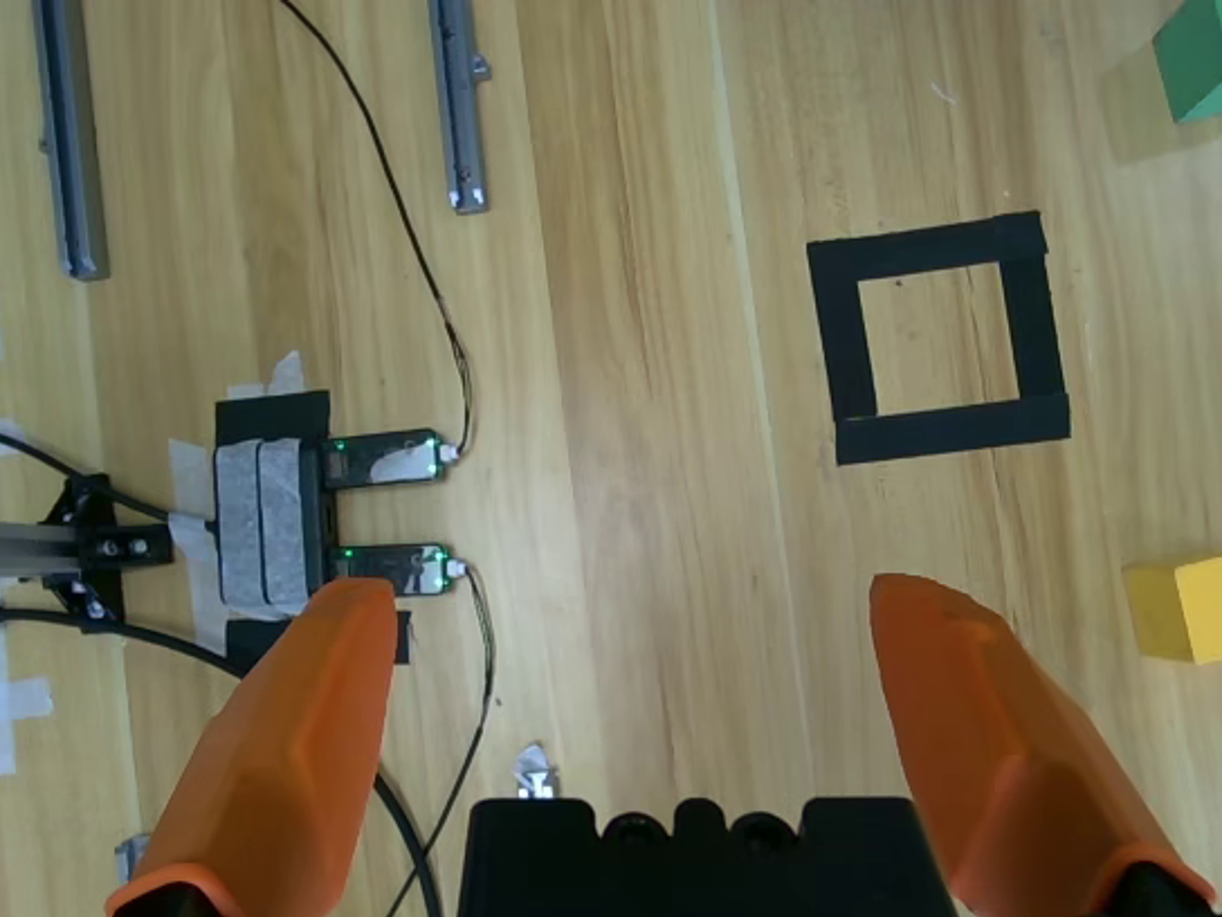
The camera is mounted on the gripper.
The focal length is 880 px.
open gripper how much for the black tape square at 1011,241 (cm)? 10.2 centimeters
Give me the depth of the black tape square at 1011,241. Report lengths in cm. 38.9 centimeters
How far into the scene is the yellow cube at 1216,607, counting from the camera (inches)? 13.4 inches
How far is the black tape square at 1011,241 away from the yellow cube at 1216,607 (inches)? 7.0 inches
